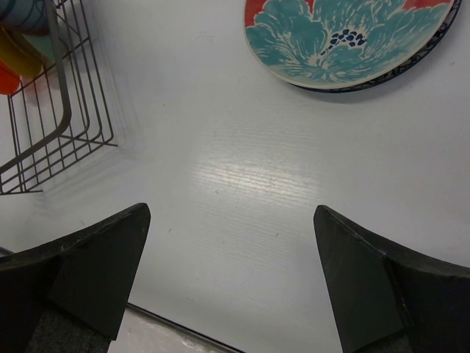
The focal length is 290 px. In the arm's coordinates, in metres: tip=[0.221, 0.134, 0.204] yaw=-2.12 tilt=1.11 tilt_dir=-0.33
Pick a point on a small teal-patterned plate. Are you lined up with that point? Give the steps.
Small teal-patterned plate: pixel (319, 44)
Spot straight below the gripper: (305, 221)
Gap right in the picture ≈ 0.027 m
Gap up in the picture ≈ 0.193 m
Picture right, in the arm's axes = (cos(yaw), sin(yaw)) = (cos(-2.12), sin(-2.12)) = (-0.522, -0.853)
Picture up, in the arm's axes = (-sin(yaw), cos(yaw)) = (0.853, -0.522)
Move = gap right × picture right + gap up × picture up = 0.027 × (-0.522, -0.853) + 0.193 × (0.853, -0.522) = (0.151, -0.124) m
Target = tip + move = (0.221, 0.134) + (0.151, -0.124) = (0.372, 0.010) m
Distance to move = √(0.151² + (-0.124)²) = 0.195 m
Lined up (within 0.02 m)? 0.195 ≥ 0.02, so no
